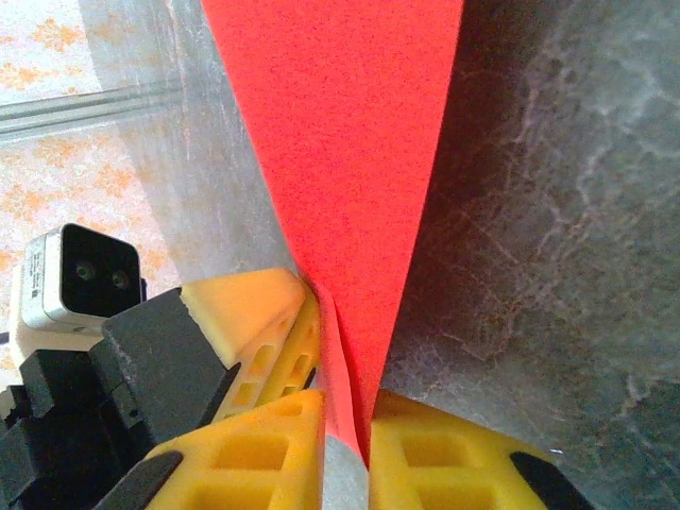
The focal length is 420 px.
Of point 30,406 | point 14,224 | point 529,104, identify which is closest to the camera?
point 529,104

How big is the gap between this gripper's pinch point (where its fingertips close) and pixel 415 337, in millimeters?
28

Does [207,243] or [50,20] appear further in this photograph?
[50,20]

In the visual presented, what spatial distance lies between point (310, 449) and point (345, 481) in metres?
0.176

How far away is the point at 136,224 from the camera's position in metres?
0.649

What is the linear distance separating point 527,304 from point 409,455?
0.033 metres

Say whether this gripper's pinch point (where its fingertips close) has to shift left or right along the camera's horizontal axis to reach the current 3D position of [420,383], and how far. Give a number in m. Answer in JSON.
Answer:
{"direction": "right", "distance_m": 0.021}

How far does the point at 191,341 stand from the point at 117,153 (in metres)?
0.652

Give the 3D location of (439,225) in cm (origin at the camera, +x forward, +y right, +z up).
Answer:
(8.6, 2.0, 0.5)

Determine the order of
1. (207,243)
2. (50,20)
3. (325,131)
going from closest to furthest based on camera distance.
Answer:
(325,131) < (207,243) < (50,20)

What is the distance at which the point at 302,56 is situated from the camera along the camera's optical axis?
101 millimetres

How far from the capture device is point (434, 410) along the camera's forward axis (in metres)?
0.078

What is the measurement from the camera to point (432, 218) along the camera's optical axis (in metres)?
0.087

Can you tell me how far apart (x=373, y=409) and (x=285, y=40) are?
9.0 cm

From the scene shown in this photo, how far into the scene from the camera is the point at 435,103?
0.073 metres

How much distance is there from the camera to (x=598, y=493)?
2.94 inches

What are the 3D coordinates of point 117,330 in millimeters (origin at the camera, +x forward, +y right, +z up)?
(142, -78, -27)

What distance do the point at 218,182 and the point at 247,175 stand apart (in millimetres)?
52

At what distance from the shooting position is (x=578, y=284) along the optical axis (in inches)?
2.51

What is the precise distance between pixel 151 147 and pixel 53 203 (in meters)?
0.342

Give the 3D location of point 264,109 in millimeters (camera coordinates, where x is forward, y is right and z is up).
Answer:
(123, -24, 42)

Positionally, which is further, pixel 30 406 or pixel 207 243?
pixel 207 243

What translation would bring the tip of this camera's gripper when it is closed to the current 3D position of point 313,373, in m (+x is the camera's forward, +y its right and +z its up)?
(0.076, -0.013, -0.015)

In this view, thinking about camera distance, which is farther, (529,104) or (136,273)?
(136,273)

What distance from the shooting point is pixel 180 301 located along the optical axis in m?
0.137

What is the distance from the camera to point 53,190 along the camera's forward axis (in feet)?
2.033

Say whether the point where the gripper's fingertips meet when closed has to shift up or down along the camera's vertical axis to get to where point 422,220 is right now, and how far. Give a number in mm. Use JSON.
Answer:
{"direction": "up", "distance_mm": 42}
